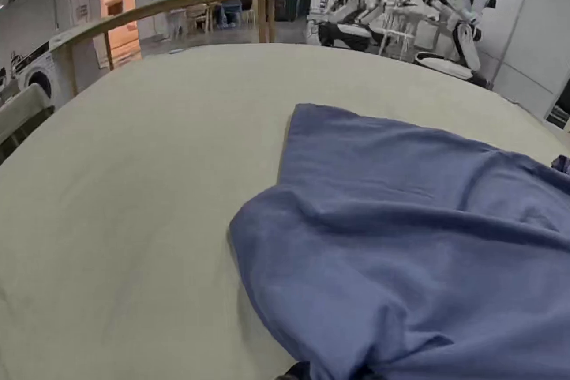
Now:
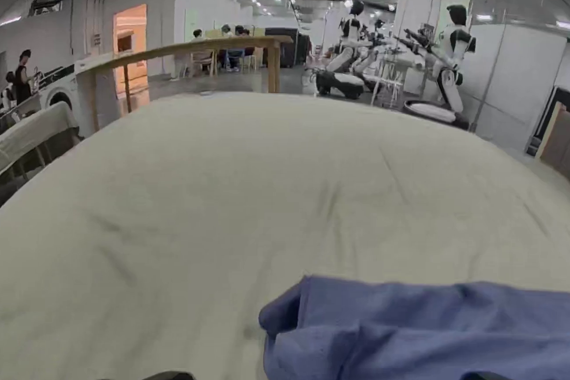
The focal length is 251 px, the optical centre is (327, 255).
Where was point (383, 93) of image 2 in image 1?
[392, 46]
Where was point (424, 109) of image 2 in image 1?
[437, 64]
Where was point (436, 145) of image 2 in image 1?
[463, 107]
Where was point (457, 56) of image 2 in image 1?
[476, 10]
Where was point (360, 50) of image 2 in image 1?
[367, 1]
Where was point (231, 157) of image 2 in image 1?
[154, 140]
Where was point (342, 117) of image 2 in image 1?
[337, 66]
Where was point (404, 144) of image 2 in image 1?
[421, 104]
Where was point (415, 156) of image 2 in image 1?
[438, 123]
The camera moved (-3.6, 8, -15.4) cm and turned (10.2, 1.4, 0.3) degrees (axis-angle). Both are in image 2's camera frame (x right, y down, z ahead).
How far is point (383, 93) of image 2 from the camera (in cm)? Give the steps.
Match in image 1: (392, 46)
Lens distortion: too large to triangulate
Depth by eye ≈ 287.3 cm
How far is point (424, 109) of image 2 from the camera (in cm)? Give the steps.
Match in image 1: (437, 64)
Lens distortion: too large to triangulate
Depth by eye ≈ 211.7 cm
